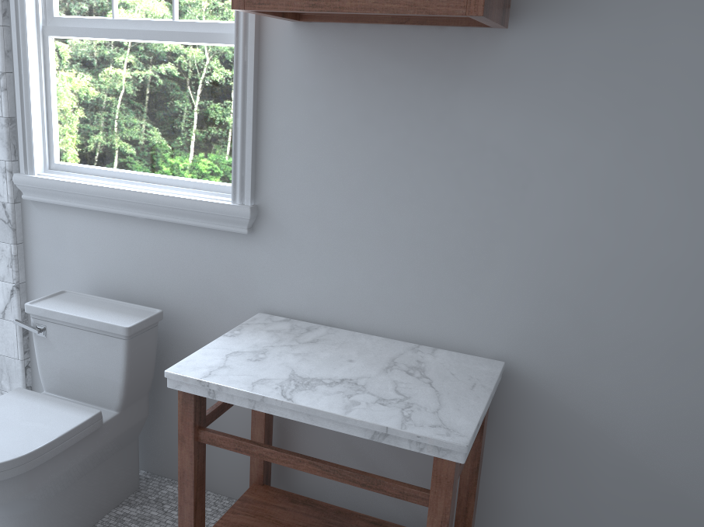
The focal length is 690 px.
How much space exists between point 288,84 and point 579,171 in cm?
90

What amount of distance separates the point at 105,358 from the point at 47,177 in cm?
74

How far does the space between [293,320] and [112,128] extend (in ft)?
41.6

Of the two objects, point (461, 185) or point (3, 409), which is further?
point (3, 409)

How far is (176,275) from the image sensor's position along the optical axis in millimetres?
2445

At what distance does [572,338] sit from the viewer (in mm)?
1992

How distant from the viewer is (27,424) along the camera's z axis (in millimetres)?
2115

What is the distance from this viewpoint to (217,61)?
45.3ft

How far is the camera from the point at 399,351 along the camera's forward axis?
209 cm

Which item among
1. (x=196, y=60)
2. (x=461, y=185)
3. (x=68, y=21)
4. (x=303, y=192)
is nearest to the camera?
(x=461, y=185)

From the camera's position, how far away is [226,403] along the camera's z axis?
209cm

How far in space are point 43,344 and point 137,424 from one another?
0.44 metres

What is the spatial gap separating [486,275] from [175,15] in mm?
1343

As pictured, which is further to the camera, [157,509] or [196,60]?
[196,60]

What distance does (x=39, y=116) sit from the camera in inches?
99.1

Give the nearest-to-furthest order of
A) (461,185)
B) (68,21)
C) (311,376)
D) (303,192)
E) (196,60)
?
(311,376) → (461,185) → (303,192) → (68,21) → (196,60)

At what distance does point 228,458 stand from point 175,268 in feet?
2.40

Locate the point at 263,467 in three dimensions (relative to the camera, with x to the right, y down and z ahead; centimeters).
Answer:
(-31, 70, 238)

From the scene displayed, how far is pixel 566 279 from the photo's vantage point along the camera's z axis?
1959mm

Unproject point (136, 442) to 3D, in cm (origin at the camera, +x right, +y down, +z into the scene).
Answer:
(-80, 66, 254)

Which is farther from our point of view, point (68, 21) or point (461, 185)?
point (68, 21)

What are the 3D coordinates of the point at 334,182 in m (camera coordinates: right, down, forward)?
(-0.05, -0.25, 2.14)

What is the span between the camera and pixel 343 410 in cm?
171
